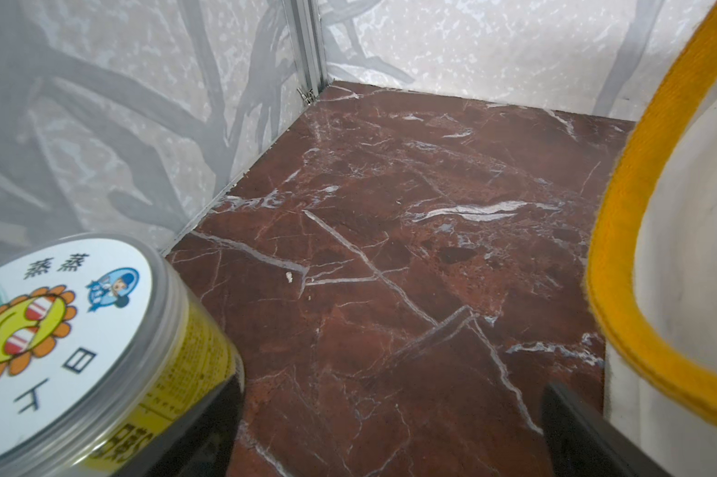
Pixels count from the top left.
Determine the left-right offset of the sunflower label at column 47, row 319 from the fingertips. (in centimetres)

11.6 cm to the left.

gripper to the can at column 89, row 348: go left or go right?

Left.

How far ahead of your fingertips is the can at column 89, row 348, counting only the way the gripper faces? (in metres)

0.008 m.

